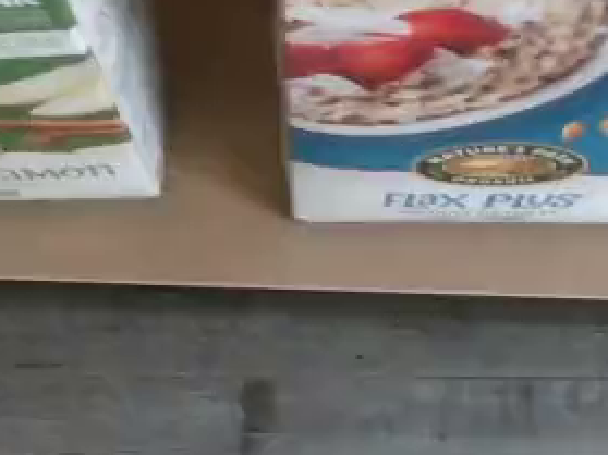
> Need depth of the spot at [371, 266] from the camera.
Roughly 46.1 cm.
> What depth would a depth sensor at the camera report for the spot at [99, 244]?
Roughly 46.3 cm.
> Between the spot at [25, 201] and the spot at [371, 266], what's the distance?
Roughly 12.4 cm.
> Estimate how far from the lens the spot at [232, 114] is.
Roughly 47.0 cm.
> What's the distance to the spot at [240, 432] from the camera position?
Roughly 52.8 cm.
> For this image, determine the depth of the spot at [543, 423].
Roughly 52.7 cm.
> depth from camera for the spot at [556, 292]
Roughly 46.3 cm.
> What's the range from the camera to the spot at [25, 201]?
Roughly 46.4 cm.
